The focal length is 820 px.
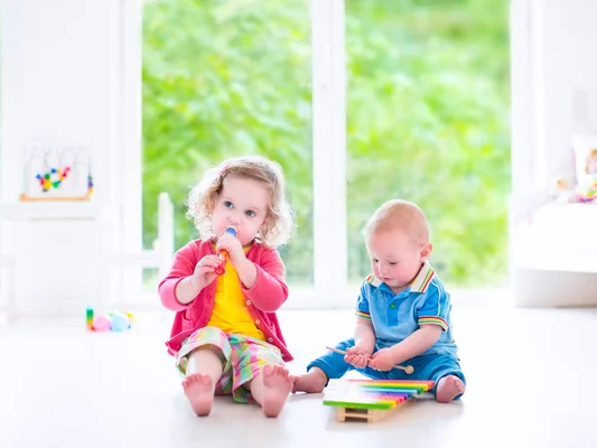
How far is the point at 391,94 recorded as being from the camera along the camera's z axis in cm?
393

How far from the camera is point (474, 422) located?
1325mm

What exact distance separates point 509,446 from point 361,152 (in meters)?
2.82

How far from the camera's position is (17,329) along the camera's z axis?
9.80 ft

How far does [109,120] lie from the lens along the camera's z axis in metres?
3.67

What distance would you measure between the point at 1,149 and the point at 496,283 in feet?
7.94

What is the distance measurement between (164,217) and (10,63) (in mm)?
1135

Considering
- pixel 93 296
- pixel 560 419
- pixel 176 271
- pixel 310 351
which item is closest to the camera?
pixel 560 419

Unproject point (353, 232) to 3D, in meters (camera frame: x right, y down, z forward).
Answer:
(0.26, 0.04, 3.90)

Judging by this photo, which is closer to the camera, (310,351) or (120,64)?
(310,351)

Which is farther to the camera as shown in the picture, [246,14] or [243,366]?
[246,14]

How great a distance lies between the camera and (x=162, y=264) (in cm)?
332

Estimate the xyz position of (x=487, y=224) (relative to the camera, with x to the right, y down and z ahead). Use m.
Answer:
(0.92, 0.00, 3.94)

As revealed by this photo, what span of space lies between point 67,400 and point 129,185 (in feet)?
7.68

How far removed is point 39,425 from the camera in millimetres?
1357

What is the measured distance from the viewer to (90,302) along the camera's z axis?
3542 millimetres

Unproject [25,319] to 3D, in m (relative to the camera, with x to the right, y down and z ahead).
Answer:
(-1.14, 0.40, 3.41)

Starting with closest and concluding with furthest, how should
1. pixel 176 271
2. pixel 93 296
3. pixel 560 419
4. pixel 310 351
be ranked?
pixel 560 419
pixel 176 271
pixel 310 351
pixel 93 296

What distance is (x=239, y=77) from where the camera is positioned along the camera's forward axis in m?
3.90

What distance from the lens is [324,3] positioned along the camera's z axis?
153 inches

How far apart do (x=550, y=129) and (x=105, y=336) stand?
2214 millimetres

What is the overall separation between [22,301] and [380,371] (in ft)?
8.02

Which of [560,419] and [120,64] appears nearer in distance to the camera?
[560,419]
